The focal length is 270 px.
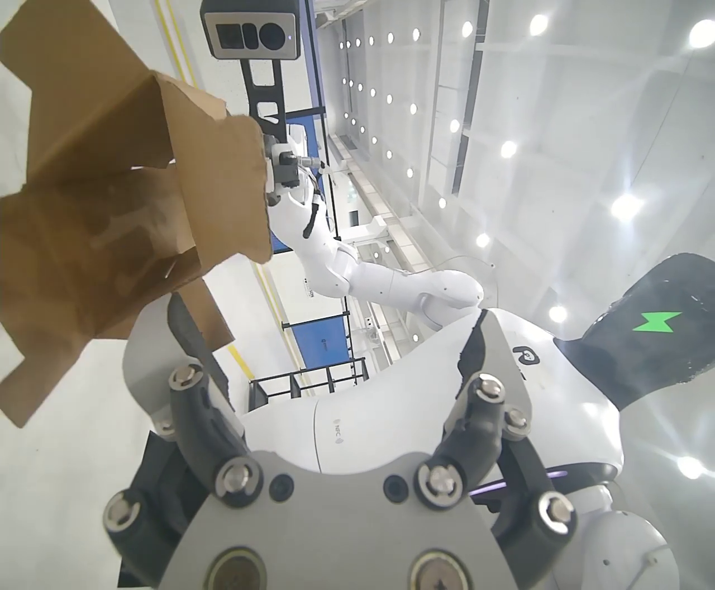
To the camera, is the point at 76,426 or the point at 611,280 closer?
the point at 76,426

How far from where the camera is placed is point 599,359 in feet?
1.360

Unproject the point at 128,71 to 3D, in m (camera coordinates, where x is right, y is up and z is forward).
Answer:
(-0.063, 0.068, 0.072)

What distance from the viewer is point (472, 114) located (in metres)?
4.309

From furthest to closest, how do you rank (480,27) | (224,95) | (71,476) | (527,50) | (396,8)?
(396,8), (480,27), (527,50), (224,95), (71,476)

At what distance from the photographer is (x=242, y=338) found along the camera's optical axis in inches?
98.91

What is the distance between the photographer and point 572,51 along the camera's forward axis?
8.926 feet

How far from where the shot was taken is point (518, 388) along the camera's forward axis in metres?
0.084

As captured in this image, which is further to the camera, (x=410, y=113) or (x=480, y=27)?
(x=410, y=113)

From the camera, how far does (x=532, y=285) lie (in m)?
4.145

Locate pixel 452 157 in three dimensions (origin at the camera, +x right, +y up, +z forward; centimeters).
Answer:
(207.2, 266.2, 491.3)

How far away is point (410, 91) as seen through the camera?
5.352 m

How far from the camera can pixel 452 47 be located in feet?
13.534

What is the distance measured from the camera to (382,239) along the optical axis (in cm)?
670.8

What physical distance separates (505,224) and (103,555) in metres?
5.235

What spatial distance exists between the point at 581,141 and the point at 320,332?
407.0cm

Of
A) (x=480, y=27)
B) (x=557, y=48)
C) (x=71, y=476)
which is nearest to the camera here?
(x=71, y=476)

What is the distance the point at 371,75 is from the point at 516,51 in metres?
3.914

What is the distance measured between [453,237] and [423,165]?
1678mm

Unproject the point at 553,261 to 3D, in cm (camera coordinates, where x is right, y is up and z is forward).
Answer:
(307.3, 56.3, 376.0)

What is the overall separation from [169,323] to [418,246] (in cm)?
653.7

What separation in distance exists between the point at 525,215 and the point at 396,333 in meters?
3.278
